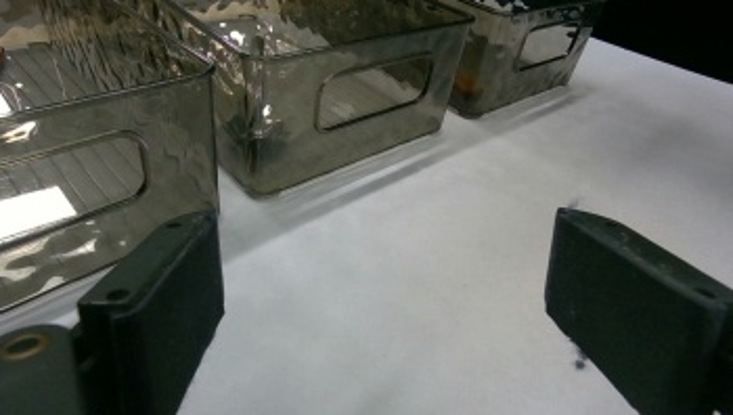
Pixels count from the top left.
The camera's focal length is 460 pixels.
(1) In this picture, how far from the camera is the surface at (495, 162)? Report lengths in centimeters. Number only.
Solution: 29.5
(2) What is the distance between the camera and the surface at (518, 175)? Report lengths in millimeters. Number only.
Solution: 288
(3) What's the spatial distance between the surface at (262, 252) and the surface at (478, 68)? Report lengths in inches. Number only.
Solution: 7.9
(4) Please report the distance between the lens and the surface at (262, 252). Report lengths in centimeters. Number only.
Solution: 20.6
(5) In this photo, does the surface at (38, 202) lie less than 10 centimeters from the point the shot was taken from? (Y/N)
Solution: N
